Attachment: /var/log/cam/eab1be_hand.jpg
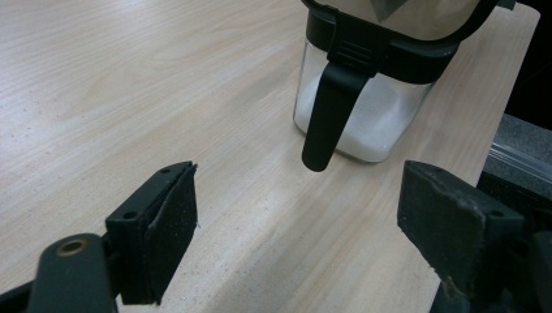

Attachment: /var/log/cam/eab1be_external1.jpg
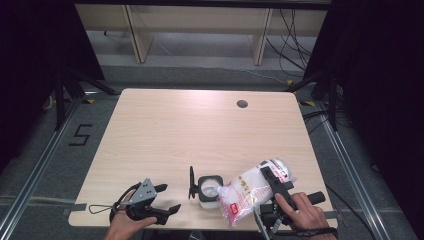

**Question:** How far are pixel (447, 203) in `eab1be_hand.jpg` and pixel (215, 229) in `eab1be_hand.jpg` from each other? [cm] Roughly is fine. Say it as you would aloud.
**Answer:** Eleven centimetres

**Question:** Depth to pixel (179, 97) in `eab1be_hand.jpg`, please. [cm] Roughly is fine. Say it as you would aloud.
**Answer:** Twenty-two centimetres

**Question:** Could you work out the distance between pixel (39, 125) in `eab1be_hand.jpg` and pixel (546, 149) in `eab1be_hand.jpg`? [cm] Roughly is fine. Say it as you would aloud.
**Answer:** One hundred fifty-three centimetres

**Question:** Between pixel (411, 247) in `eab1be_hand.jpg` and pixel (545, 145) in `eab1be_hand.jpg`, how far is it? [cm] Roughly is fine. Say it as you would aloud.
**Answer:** One hundred thirty-nine centimetres

